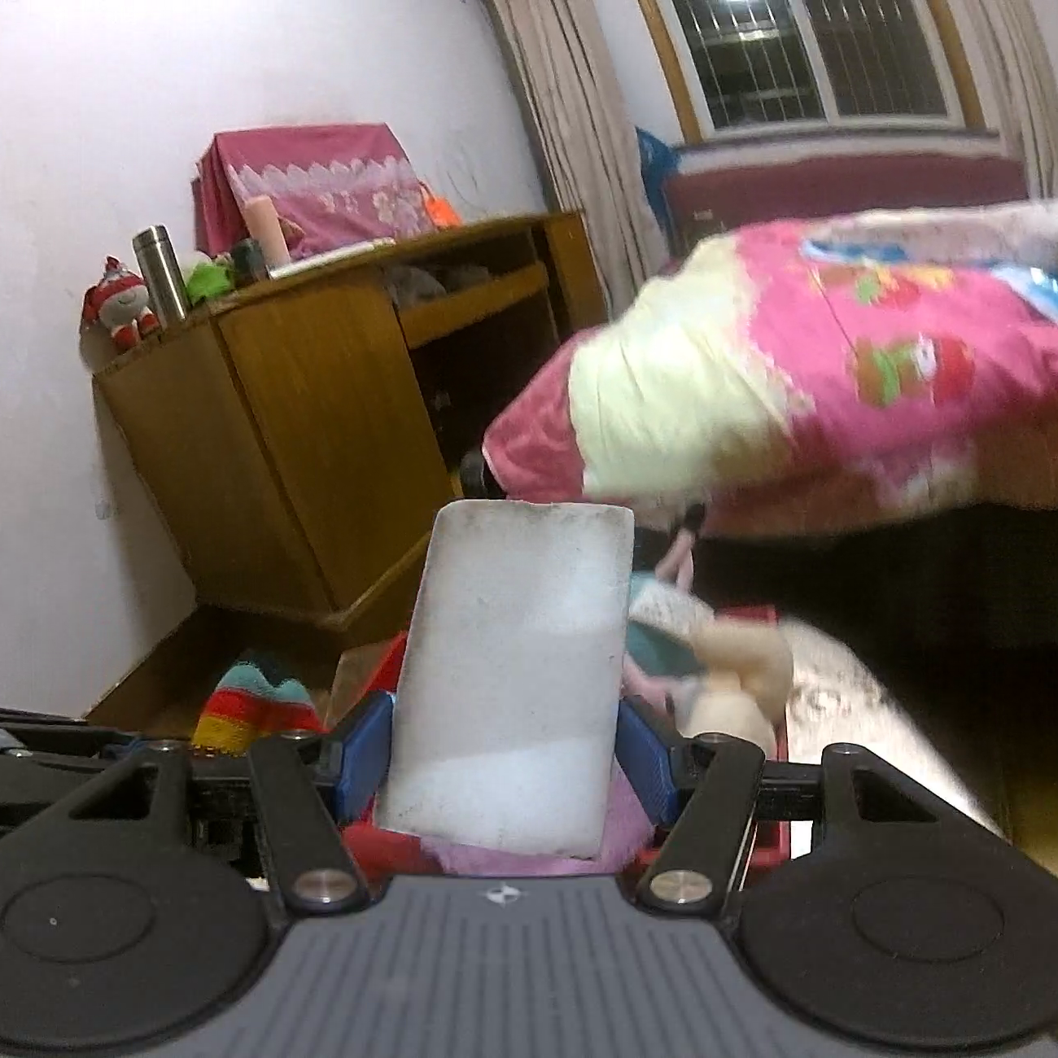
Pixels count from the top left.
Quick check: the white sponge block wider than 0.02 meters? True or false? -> true
